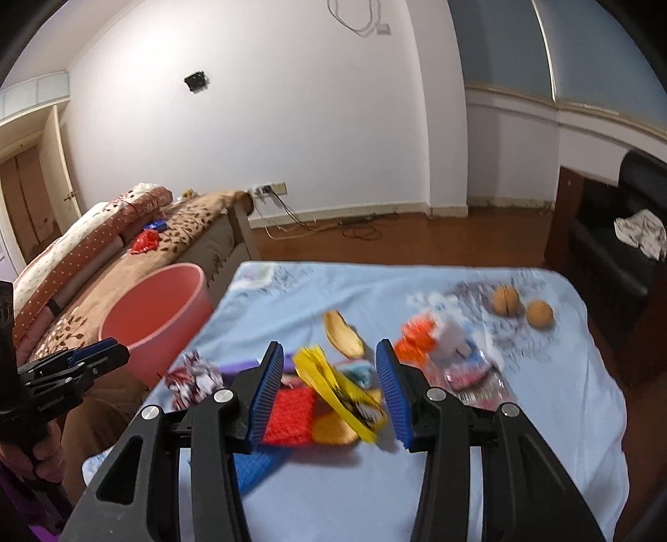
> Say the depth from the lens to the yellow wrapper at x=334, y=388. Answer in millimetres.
180 millimetres from the camera.
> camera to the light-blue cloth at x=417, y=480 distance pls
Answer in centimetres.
14.6 centimetres from the camera.
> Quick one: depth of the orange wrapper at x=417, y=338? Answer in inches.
I'd say 8.6 inches.
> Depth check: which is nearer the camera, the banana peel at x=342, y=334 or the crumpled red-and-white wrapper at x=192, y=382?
The crumpled red-and-white wrapper is closest.
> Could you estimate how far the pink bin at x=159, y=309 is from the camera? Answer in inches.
It's 17.1 inches away.
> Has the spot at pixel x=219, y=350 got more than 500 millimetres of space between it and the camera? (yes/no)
no
